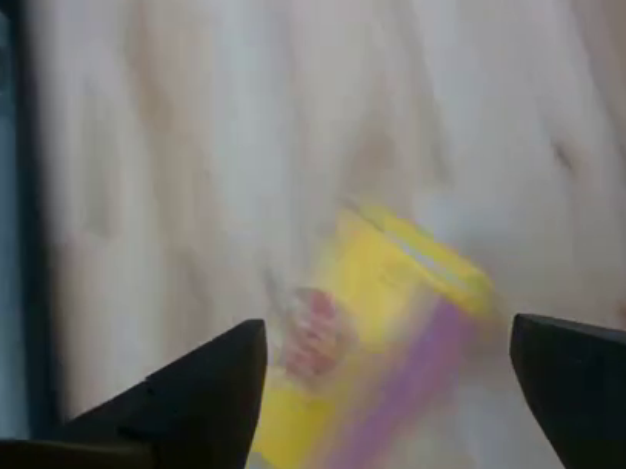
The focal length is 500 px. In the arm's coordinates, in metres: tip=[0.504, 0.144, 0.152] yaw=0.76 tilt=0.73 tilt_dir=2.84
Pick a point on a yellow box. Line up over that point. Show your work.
Yellow box: pixel (366, 342)
Where the gripper would land: (393, 342)
Gap right in the picture: about -0.006 m
Gap up in the picture: about 0.001 m
Picture right, in the arm's axes = (cos(yaw), sin(yaw)) = (cos(0.76), sin(0.76)) = (0.725, 0.689)
Picture up, in the arm's axes = (-sin(yaw), cos(yaw)) = (-0.689, 0.725)
Move = gap right * picture right + gap up * picture up = -0.006 * (0.725, 0.689) + 0.001 * (-0.689, 0.725) = (-0.005, -0.003) m
Goal = tip + move = (0.504, 0.144) + (-0.005, -0.003) = (0.499, 0.141) m
Length of the move = sqrt((-0.005)^2 + (-0.003)^2) = 0.006 m
Lined up before moving (within 0.02 m)? 0.006 < 0.02, so yes
